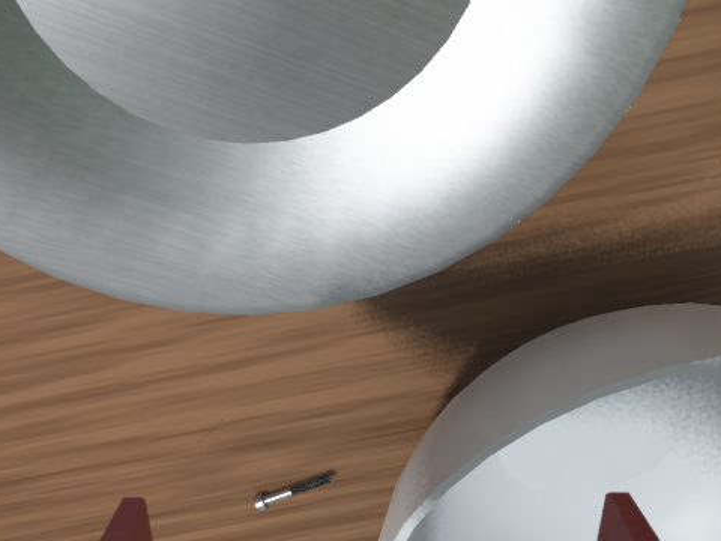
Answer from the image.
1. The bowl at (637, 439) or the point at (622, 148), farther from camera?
The bowl at (637, 439), by depth.
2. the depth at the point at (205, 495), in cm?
27.1 cm, roughly.
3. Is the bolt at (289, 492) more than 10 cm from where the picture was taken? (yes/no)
Yes.
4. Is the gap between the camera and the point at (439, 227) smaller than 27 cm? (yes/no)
Yes.
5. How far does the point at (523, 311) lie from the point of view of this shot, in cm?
24.2 cm, roughly.
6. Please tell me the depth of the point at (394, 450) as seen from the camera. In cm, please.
Looks like 26.9 cm.
